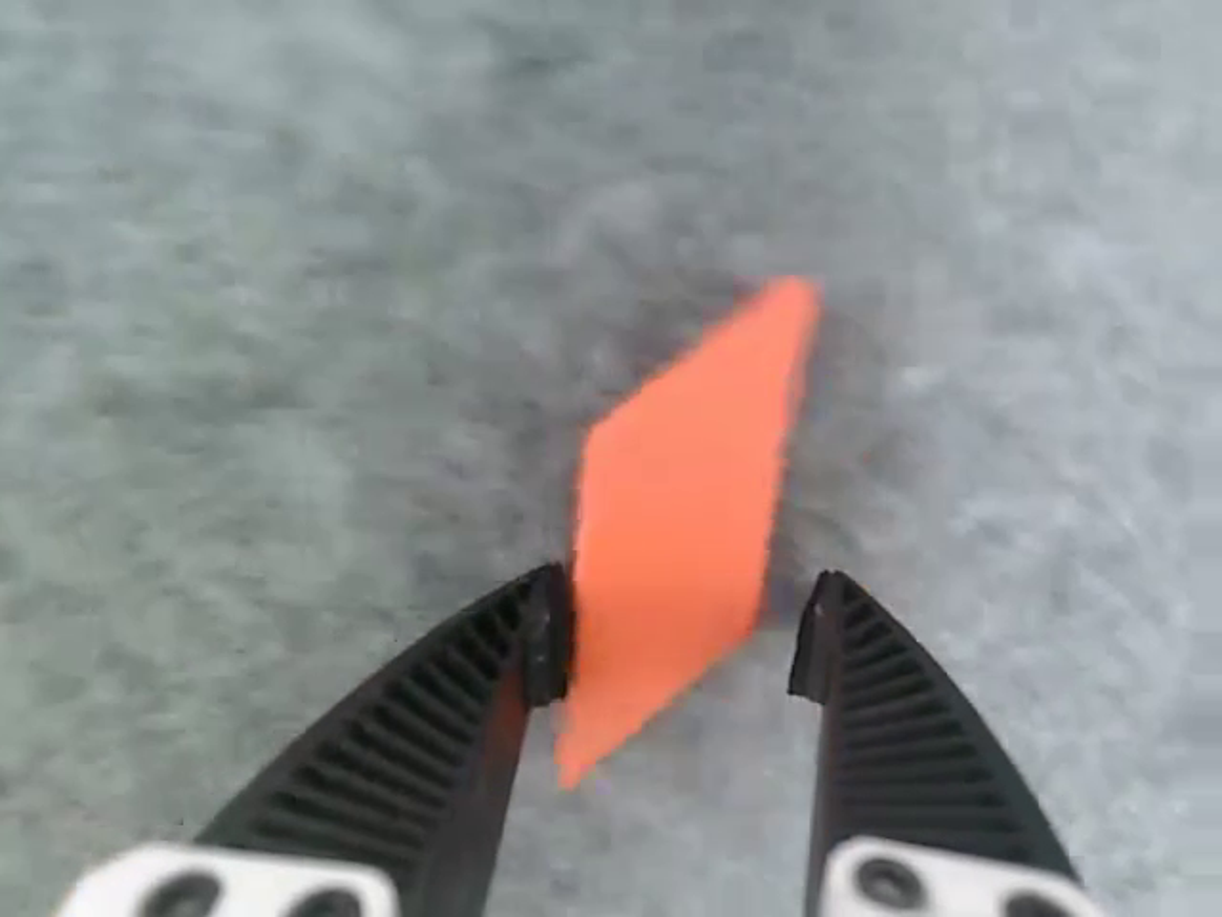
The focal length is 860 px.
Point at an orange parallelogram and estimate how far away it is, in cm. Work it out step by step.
Pixel: (682, 478)
Edges: (577, 511), (768, 549)
Apparent size = sqrt((768 - 577)^2 + (549 - 511)^2) = 195 px
Actual size ≈ 2.5 cm
Depth = focal length * actual size / apparent size = 860 * 2.5 / 195 = 11.0 cm
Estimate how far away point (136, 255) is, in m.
0.107
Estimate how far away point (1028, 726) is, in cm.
13.1
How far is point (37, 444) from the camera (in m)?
0.109
